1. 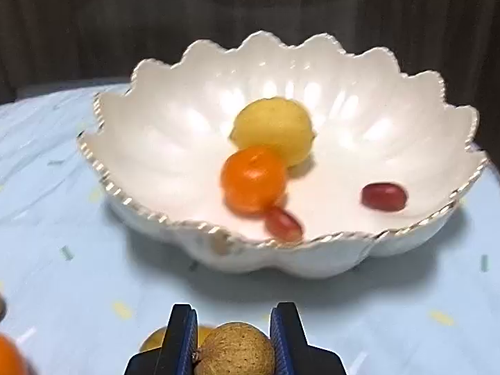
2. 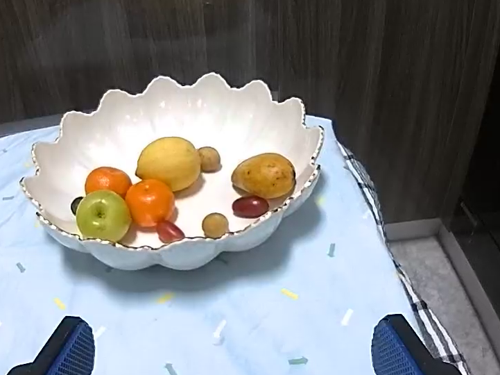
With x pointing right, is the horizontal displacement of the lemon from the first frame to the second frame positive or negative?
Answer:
negative
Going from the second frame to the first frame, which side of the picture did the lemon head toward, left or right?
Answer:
right
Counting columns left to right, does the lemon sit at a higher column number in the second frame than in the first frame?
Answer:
no
